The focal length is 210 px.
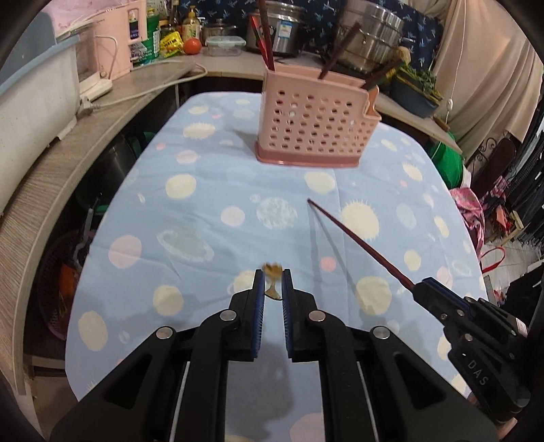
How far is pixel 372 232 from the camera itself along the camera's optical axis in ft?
0.896

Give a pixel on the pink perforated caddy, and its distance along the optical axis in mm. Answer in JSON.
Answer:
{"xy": [316, 125], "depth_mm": 274}

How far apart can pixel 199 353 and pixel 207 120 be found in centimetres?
41.7

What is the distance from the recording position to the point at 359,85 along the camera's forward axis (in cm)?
27.0

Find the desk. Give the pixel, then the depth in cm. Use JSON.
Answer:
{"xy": [190, 238], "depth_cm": 23.1}

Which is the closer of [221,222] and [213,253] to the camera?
[213,253]

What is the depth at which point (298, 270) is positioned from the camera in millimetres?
229

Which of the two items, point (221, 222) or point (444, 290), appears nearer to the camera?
point (444, 290)

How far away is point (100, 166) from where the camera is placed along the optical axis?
37.1 cm

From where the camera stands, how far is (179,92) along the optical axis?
567 millimetres

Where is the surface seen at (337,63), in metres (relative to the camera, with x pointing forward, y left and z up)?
(0.626, -0.257, 0.620)

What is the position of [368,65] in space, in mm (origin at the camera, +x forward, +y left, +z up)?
(584, -371, 604)

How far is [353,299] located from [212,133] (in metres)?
0.348

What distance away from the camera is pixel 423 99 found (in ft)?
1.742

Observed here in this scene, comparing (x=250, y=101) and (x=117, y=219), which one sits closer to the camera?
(x=117, y=219)

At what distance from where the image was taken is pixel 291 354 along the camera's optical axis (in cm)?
6.7

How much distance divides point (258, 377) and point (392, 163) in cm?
44.4

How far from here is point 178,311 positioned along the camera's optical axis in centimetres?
18.2

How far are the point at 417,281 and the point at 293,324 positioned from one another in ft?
0.850
